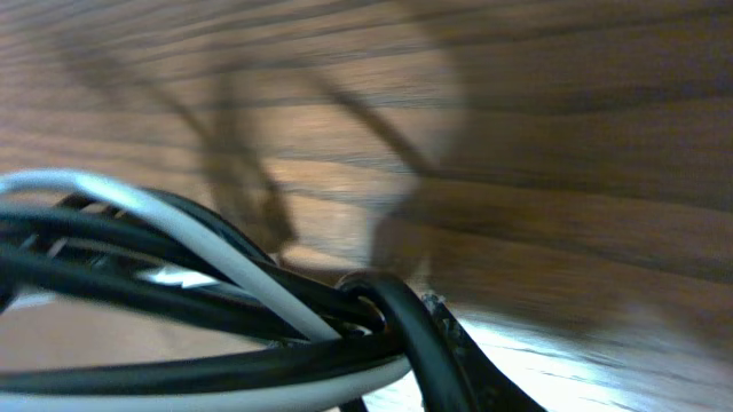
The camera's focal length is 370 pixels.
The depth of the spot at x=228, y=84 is 131 millimeters.
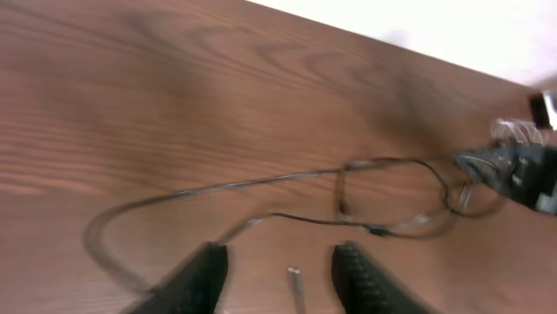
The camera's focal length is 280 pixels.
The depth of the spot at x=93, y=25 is 381 millimeters.
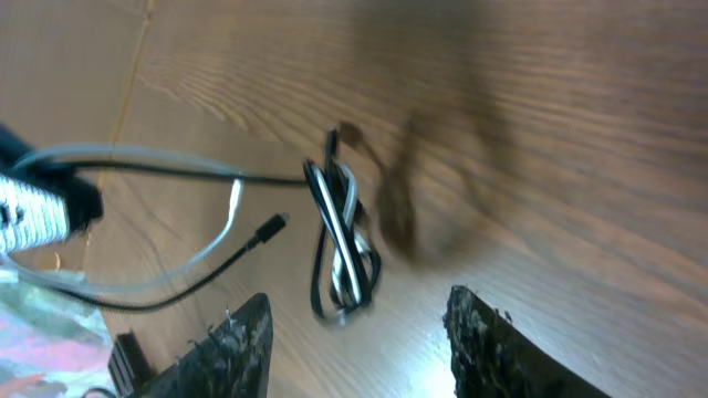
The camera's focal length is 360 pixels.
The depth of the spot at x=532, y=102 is 224 millimeters.
